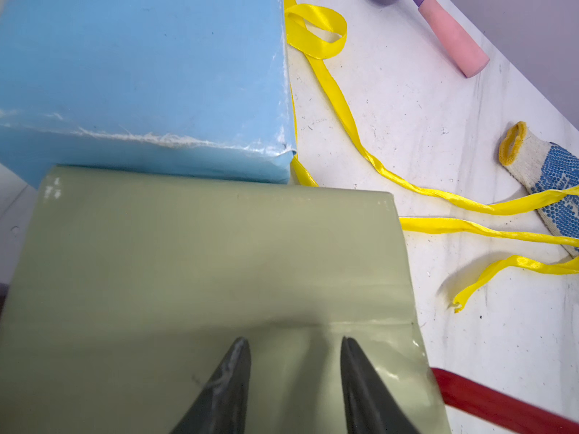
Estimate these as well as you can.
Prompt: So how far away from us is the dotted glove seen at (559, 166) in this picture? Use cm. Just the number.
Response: 27.0

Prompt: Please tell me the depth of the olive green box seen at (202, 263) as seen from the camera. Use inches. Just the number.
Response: 4.3

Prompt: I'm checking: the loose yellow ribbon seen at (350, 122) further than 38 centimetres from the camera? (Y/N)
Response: N

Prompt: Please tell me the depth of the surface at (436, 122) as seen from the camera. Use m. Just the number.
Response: 0.259

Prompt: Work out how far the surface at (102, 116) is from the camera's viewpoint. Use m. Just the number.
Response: 0.103

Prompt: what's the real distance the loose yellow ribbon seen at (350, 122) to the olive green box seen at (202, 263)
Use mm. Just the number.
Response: 181

